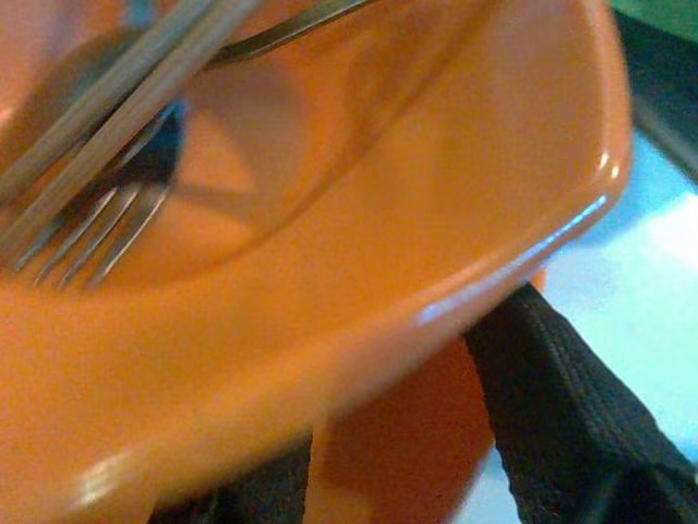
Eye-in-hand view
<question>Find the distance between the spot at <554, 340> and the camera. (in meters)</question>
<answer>0.067 m</answer>
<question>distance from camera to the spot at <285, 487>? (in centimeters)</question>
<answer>7.2 cm</answer>
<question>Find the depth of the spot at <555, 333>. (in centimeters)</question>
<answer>6.8 cm</answer>
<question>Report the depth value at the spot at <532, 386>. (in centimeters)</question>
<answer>6.8 cm</answer>
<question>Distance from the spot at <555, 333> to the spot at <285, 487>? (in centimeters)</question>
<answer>5.0 cm</answer>
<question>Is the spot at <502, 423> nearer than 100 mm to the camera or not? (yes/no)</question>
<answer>Yes</answer>
